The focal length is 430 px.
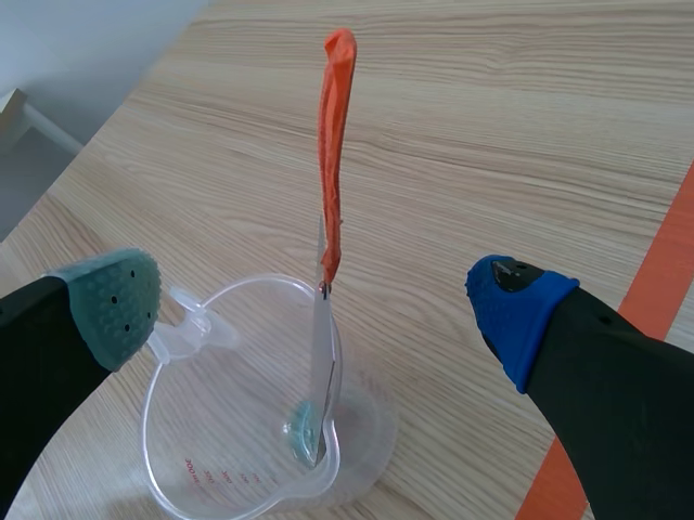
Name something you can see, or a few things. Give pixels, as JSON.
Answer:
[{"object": "orange-tipped metal plate", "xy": [321, 359]}]

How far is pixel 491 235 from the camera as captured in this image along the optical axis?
24.4 centimetres

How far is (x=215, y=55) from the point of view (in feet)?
1.767

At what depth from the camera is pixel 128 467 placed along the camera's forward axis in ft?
0.914

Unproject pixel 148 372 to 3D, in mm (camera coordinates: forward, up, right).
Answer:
(313, -85, -153)

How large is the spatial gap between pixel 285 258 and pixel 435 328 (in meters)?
0.126

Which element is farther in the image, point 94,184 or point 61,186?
point 61,186

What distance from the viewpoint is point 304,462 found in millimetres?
226

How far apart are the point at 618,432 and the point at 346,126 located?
31.5cm

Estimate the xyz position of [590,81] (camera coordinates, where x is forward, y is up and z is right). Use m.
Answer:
(0.264, 0.111, 0.149)

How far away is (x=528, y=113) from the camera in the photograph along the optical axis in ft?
0.898

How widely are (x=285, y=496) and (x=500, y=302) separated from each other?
0.089 m

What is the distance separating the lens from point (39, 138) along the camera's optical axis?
1.025 meters

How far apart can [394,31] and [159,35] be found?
73.4 cm

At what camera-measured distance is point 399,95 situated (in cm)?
33.9

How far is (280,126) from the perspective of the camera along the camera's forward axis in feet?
1.289

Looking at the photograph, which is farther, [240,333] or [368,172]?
[368,172]

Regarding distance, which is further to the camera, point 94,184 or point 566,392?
point 94,184
